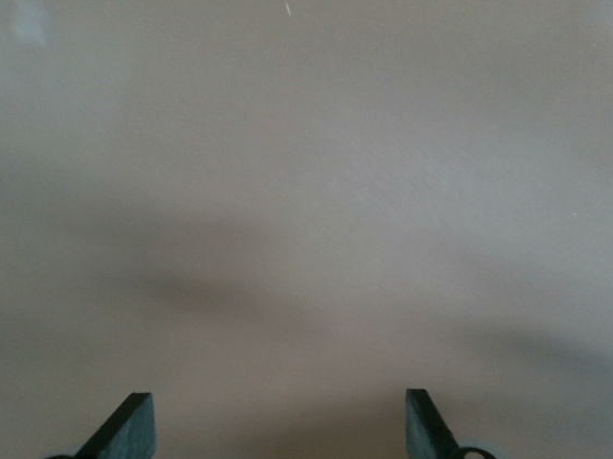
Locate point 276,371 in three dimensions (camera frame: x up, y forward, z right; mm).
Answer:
(-133, 393, -28)

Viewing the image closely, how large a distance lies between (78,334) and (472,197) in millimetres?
379

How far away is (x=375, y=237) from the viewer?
38.8cm

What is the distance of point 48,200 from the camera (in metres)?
0.37

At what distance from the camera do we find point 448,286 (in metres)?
0.40

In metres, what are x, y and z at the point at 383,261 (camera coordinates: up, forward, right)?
(-0.030, 0.390, 0.071)

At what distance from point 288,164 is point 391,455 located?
0.30 metres

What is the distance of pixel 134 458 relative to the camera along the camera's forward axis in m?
0.13

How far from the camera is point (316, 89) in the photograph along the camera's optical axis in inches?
14.72

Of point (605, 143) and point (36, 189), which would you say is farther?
point (605, 143)

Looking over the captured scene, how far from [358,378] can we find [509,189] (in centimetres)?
22.5

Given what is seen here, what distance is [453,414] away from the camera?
0.41 m

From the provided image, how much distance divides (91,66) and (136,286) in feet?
0.63

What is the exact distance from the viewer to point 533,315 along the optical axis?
15.90 inches

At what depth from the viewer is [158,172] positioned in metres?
0.37

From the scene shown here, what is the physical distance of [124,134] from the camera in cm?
36.7

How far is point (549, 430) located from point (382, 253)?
25.0cm

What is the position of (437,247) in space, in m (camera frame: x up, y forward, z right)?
(-0.017, 0.393, 0.121)

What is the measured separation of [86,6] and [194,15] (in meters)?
0.09
